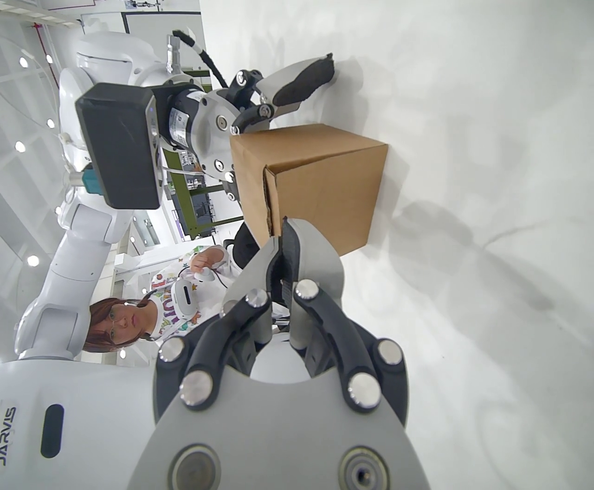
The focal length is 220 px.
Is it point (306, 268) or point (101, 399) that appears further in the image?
point (101, 399)

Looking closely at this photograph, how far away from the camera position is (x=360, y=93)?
141 mm

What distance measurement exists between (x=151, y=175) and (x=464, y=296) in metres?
0.194

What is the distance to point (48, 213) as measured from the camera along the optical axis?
4547 mm

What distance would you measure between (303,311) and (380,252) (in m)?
0.109

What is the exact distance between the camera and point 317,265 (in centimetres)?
9.6

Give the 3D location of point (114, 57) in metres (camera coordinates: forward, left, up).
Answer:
(0.207, 0.179, 0.185)

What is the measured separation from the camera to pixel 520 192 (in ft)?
0.264

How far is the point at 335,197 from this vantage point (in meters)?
0.138

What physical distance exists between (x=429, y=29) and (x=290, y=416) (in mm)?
160

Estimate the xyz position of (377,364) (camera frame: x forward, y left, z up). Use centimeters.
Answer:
(6.6, -2.8, -3.9)

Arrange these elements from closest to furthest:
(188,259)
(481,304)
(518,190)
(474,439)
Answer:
1. (518,190)
2. (481,304)
3. (474,439)
4. (188,259)

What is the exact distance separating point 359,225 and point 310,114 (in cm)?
11.6

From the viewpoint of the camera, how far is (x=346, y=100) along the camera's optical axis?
154 millimetres

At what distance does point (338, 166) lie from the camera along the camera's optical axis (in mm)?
126

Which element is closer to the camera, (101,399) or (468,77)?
(468,77)

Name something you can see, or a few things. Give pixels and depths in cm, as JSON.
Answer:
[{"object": "carton", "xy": [325, 185], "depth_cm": 12.9}]

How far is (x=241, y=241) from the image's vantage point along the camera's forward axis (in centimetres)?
74.0
